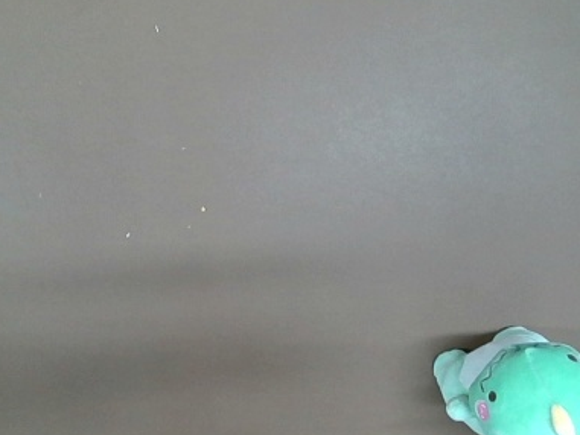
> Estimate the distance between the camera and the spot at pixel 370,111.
0.584m.
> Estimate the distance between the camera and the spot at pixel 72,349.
0.610m.
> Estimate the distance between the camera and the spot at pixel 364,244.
0.591m.
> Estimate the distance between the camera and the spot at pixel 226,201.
0.595m.
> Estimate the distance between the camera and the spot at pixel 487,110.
0.580m.
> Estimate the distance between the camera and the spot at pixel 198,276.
0.600m.
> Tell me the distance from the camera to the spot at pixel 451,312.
0.591m.
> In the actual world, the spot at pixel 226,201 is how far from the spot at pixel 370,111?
0.167m.
